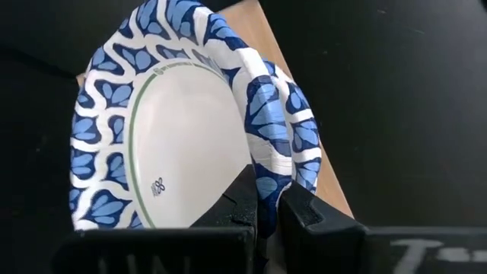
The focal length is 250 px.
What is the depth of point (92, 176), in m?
0.177
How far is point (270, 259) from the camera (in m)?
0.079
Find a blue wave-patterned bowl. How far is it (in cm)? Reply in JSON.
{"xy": [173, 30], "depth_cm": 11.9}
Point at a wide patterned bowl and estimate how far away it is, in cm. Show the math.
Position in the image: (192, 110)
Opposite edges: (75, 113), (312, 119)
Size in the image = sqrt((312 - 75)^2 + (119 - 113)^2) = 237 px
Real size: about 16.3 cm
Depth = focal length * real size / size in the image = 250 * 16.3 / 237 = 17.2 cm
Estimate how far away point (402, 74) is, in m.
0.254
